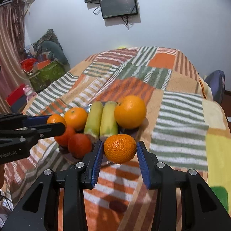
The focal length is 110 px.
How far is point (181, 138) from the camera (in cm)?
19.8
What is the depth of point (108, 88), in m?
0.363
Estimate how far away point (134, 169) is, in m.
0.170
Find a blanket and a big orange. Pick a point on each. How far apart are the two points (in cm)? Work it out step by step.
Blanket: at (179, 114), depth: about 24.3 cm
Big orange: at (130, 112), depth: about 19.3 cm
Gap across the image: about 12.9 cm
Depth gap = 24.3 - 19.3 = 5.0 cm
Total distance = sqrt(gap across the image^2 + depth gap^2) = sqrt(12.9^2 + 5.0^2) = 13.8 cm
